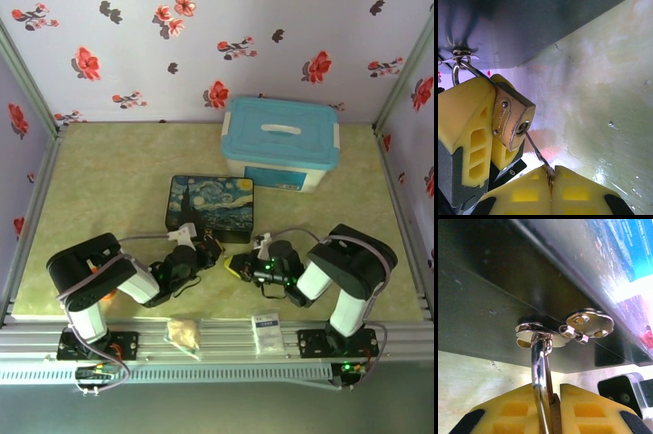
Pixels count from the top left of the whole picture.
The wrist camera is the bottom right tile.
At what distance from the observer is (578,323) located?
6.3 centimetres

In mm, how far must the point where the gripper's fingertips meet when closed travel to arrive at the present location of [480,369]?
47

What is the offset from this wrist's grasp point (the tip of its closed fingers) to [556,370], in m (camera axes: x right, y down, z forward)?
(0.007, 0.012, 0.072)

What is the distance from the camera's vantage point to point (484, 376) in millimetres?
112

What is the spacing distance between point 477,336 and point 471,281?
0.126ft

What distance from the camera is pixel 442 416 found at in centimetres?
8.8

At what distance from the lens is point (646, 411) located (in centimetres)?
14.7

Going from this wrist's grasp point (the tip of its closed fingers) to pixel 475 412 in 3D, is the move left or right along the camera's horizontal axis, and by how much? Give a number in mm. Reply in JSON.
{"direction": "left", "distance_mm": 28}

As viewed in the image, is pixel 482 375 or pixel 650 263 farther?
pixel 650 263

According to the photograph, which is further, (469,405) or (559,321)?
(469,405)

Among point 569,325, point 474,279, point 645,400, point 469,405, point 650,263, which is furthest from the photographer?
point 650,263

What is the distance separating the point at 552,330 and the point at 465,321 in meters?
0.033

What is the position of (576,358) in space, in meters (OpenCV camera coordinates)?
(0.023, 0.023, 0.130)

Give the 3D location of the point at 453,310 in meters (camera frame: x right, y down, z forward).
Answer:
(-0.029, -0.005, 0.056)

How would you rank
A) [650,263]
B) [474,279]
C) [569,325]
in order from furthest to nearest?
[650,263], [569,325], [474,279]

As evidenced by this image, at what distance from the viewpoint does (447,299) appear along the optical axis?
0.166 ft

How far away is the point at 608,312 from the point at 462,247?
4.7 cm

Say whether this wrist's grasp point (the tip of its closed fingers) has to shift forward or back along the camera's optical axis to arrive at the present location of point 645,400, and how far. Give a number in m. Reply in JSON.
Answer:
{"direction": "forward", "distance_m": 0.057}

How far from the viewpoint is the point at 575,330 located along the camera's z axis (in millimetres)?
67

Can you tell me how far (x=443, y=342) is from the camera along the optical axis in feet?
0.269

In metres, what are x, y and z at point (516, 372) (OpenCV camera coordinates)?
(-0.022, 0.035, 0.134)

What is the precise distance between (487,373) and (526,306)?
7.6 centimetres

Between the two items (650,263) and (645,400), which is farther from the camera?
(650,263)

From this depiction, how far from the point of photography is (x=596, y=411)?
6.9 cm

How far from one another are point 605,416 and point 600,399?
0.034 ft

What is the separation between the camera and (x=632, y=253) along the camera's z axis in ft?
0.925
